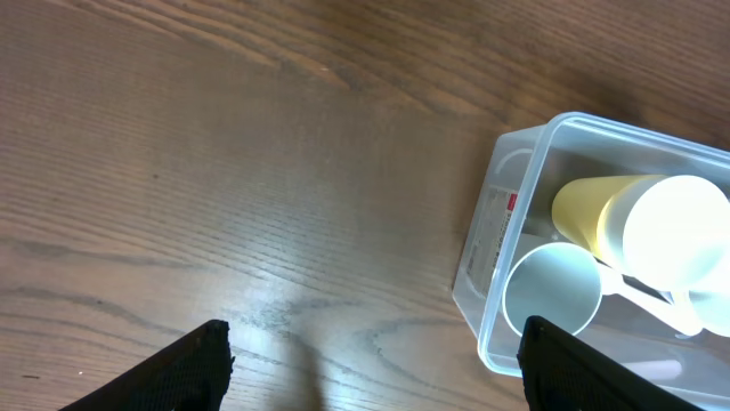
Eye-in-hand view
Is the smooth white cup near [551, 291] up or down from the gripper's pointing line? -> Down.
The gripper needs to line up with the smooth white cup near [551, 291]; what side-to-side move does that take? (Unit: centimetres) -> Right 14.9 cm.
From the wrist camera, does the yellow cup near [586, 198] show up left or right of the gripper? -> Right.
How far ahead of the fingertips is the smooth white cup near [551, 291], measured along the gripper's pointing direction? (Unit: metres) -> 0.167 m.
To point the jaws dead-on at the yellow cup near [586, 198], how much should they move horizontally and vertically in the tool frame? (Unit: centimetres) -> Right 17.3 cm, down 5.0 cm.
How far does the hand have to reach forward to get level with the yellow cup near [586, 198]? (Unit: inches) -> 7.6 in.
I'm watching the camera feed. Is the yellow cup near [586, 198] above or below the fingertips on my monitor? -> Above.
